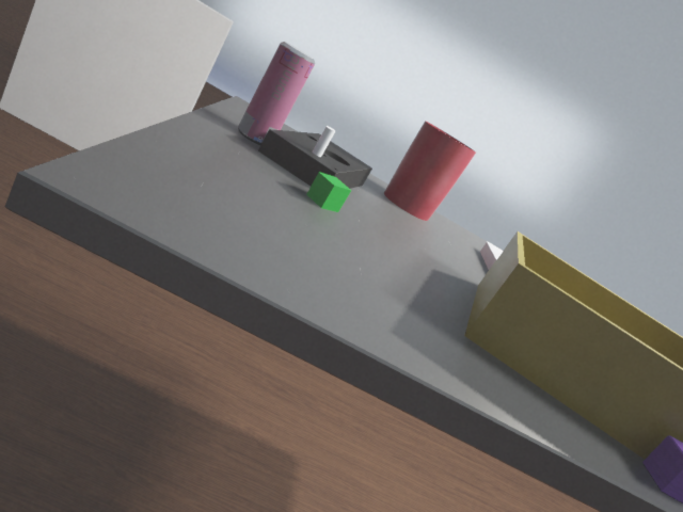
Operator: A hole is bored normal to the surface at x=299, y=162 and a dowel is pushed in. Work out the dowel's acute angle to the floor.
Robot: 0 deg
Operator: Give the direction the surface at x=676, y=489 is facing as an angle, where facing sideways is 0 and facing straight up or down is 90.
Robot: 0 deg
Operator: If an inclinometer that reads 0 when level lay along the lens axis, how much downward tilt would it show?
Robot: 18 deg
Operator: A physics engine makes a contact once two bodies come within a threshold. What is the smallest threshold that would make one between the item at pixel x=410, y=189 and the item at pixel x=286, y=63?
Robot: 22.4 cm
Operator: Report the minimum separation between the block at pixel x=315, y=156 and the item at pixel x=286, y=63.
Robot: 0.6 cm
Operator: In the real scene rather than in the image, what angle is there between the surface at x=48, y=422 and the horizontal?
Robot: 0 deg
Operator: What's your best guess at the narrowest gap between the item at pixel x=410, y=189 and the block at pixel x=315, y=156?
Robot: 4.8 cm
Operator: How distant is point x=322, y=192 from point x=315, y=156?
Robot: 9.1 cm
